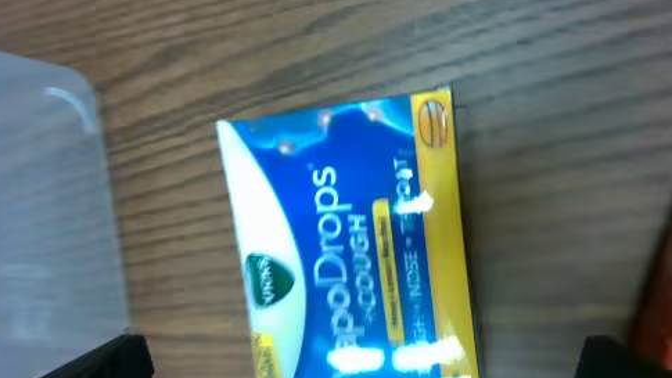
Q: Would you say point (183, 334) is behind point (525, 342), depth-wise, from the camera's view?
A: yes
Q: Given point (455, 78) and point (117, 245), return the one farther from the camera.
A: point (117, 245)
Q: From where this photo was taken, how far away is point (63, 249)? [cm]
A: about 22.0 cm
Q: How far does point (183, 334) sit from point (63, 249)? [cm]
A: about 7.3 cm
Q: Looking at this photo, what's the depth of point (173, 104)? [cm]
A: about 19.7 cm
